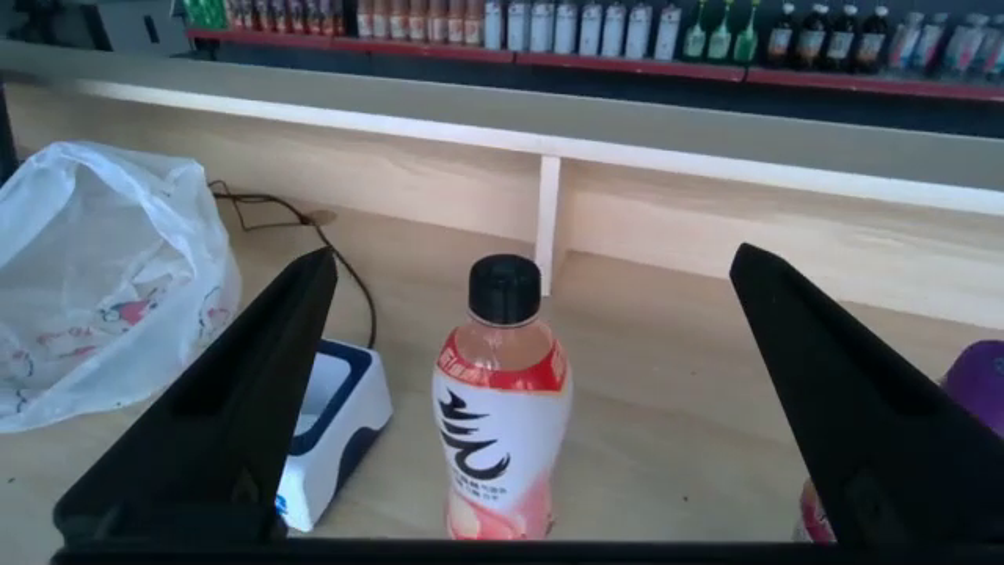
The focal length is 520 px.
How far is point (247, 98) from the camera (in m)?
0.558
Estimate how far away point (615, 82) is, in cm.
196.3
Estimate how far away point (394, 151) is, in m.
0.641
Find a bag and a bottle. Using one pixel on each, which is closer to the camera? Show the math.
Bag: pixel (120, 280), depth ≈ 57.2 cm
Bottle: pixel (504, 374), depth ≈ 20.5 cm
Compare the depths: 20.5 < 57.2
Closer to the camera: bottle
